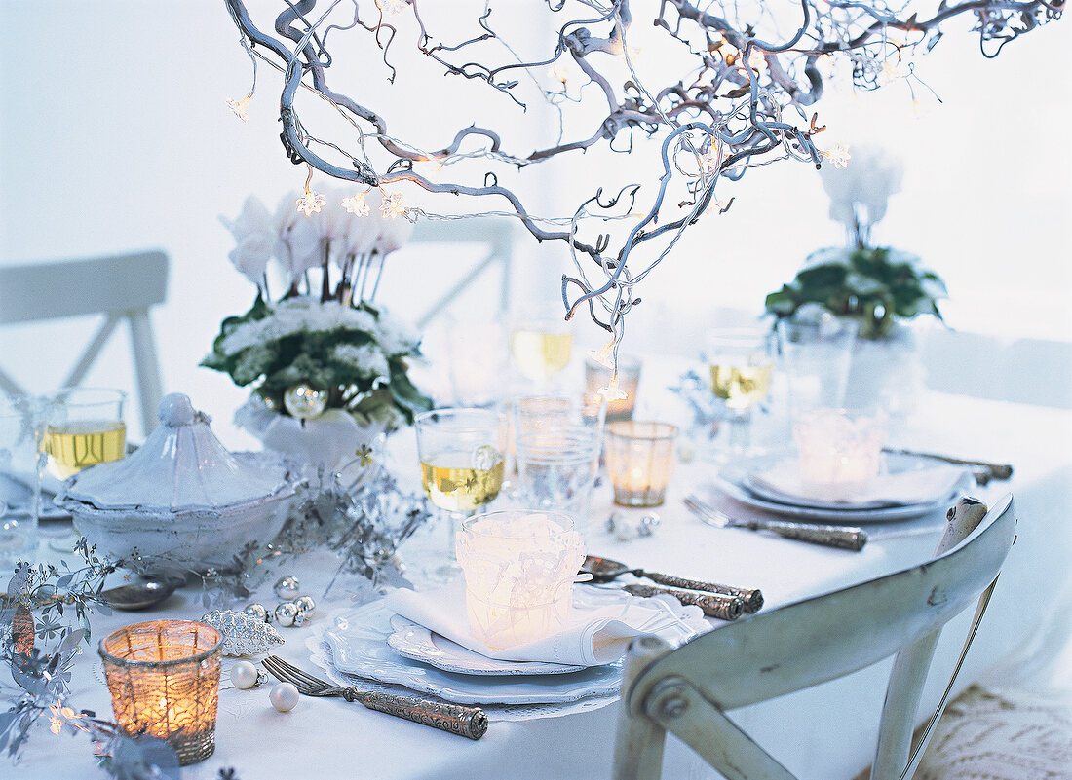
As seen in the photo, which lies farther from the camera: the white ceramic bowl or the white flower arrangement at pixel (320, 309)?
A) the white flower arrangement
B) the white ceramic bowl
A) the white flower arrangement
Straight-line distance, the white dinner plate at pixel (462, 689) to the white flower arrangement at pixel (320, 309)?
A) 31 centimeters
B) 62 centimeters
B) 62 centimeters
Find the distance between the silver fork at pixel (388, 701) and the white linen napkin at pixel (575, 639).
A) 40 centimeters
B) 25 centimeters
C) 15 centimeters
C) 15 centimeters
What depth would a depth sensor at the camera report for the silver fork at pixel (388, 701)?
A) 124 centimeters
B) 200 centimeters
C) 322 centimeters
A) 124 centimeters
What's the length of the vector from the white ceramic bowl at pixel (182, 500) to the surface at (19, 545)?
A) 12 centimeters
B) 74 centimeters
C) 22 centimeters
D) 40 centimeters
C) 22 centimeters
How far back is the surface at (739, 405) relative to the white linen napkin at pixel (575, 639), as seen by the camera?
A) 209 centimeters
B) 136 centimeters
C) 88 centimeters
C) 88 centimeters
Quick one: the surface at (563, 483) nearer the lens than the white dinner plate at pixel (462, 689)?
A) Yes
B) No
B) No
